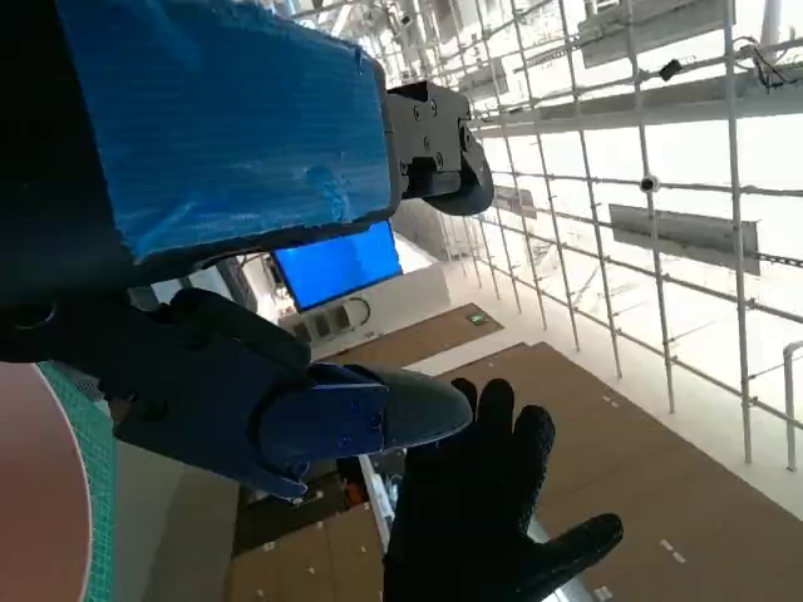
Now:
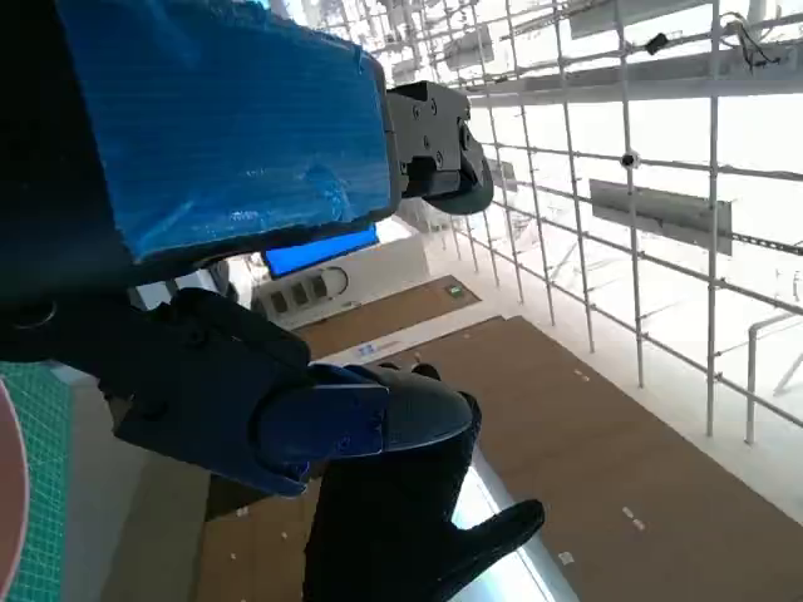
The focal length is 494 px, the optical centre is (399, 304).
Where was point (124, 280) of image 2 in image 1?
on the gripper
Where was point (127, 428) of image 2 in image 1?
on the gripper
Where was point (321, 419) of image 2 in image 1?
on the gripper
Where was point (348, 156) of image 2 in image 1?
on the gripper
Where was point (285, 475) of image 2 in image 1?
on the gripper
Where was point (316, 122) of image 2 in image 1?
on the gripper
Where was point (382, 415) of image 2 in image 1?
on the gripper
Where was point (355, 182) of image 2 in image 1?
on the gripper
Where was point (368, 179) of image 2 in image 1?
on the gripper
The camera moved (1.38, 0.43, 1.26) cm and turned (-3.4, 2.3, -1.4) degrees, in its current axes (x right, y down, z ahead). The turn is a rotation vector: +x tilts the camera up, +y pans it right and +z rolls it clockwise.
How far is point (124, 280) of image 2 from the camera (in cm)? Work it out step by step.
In image 1: it moves with the camera, so can't triangulate
Depth by eye ≈ 5.5 cm
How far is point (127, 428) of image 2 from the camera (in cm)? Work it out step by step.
In image 1: it moves with the camera, so can't triangulate
Depth by eye ≈ 7.0 cm
